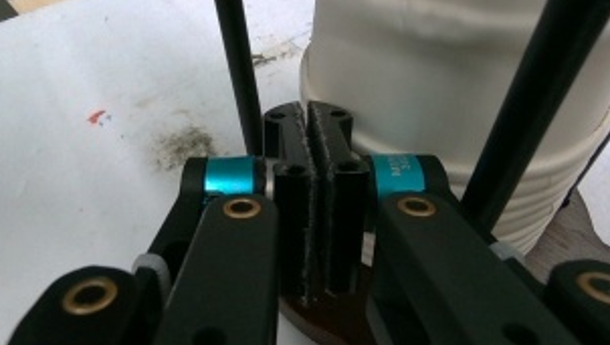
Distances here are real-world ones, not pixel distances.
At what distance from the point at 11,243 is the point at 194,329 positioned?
0.139 meters

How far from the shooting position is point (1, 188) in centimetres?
16.5

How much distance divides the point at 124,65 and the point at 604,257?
0.217 m

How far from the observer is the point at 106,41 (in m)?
0.237

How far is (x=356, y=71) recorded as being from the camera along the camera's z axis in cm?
8.9

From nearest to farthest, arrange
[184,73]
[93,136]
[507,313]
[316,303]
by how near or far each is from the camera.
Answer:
[507,313]
[316,303]
[93,136]
[184,73]

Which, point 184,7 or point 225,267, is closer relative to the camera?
point 225,267

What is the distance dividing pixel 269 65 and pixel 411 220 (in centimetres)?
16.7

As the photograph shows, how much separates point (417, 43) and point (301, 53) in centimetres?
14.9

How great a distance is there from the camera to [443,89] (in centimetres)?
8.5

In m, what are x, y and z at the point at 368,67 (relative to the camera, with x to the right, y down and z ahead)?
(0.013, -0.021, 0.091)

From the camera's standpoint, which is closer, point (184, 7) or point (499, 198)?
point (499, 198)

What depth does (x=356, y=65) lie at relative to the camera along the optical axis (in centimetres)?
9.1

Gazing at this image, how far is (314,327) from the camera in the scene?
116mm

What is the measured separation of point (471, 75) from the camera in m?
0.076

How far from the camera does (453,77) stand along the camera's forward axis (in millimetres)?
80

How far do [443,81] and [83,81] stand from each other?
19.0 centimetres

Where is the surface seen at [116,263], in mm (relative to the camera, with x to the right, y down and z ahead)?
(-63, 30, 142)

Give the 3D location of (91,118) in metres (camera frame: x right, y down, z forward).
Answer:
(-0.098, -0.025, 0.193)

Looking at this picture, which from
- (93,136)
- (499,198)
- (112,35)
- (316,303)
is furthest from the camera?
(112,35)

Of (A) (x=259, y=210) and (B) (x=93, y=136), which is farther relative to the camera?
(B) (x=93, y=136)

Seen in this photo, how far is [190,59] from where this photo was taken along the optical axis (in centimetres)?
22.2

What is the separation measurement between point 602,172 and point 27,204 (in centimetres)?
21.3
